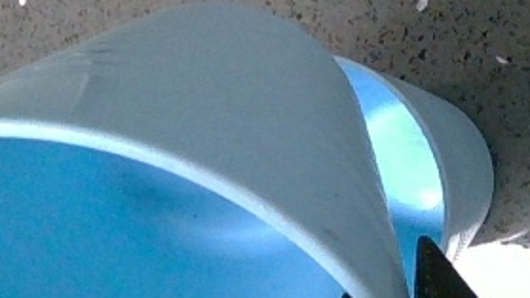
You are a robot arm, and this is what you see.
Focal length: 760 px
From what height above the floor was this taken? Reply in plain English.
The camera is at 0.253m.
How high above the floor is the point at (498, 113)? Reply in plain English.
It's 0.000m up.
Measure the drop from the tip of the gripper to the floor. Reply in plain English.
I'd estimate 0.160m.
